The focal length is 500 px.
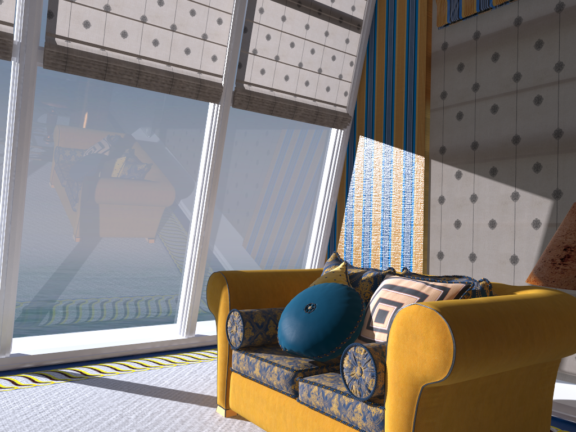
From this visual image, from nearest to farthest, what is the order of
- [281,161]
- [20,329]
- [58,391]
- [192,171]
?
[58,391] < [20,329] < [192,171] < [281,161]

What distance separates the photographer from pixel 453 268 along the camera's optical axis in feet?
13.6

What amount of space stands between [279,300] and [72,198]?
2360 centimetres

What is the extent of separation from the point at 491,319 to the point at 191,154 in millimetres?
26689

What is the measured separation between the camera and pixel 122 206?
25.4m

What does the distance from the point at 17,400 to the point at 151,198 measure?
79.1 ft

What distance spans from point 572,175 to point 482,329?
223cm

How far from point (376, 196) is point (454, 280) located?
2502 millimetres

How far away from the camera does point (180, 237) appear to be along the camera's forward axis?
88.6 feet

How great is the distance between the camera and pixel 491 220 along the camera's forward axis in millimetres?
3892

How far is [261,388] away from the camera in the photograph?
8.38 ft

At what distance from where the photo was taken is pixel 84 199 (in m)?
24.3

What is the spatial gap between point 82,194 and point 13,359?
2231 centimetres

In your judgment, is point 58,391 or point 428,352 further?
point 58,391

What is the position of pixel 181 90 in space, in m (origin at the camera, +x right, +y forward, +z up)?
(-0.94, 4.00, 1.05)

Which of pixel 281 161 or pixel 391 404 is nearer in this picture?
pixel 391 404

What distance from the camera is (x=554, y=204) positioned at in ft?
11.5

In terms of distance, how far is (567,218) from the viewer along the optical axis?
130 cm

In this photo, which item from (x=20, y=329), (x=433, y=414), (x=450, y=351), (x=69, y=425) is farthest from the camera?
(x=20, y=329)

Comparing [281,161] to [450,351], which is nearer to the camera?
[450,351]

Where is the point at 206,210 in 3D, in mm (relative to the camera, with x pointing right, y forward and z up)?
(-817, 4401, 94)

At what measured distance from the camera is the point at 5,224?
11.5 ft

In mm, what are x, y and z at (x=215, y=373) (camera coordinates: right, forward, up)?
(-620, 3729, -1135)
